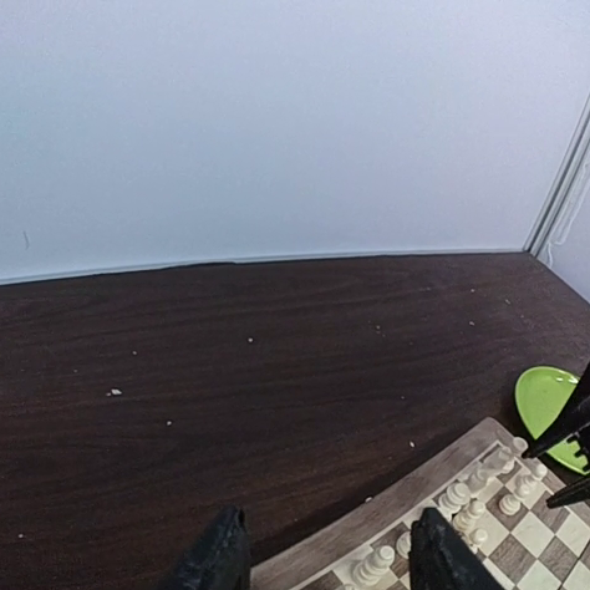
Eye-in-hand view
- How far left or right of the fingertips is the board at (543, 553)?
A: right: 15.7cm B: left: 15.7cm
- A
- How far left or right of the fingertips is the green plate at (543, 391)?
A: left: 23.8cm B: right: 23.8cm
- B
- How far ahead of the fingertips is the board at (543, 553), measured along the gripper's pointing direction?
A: 8.8cm B: 5.1cm C: 3.0cm
- A
